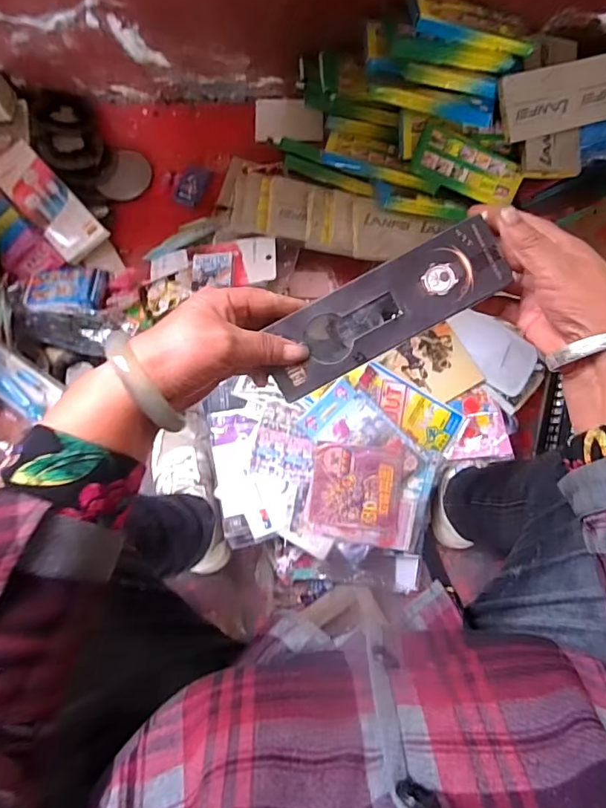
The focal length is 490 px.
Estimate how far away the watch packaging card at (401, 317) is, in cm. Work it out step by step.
Endpoints: (273, 372), (501, 250)
Real size ≈ 18.6 cm
Size in the image = √((501 - 273)² + (372 - 250)²) = 259 px
Distance = focal length × real size / size in the image = 490 × 18.6 / 259 = 35.2 cm
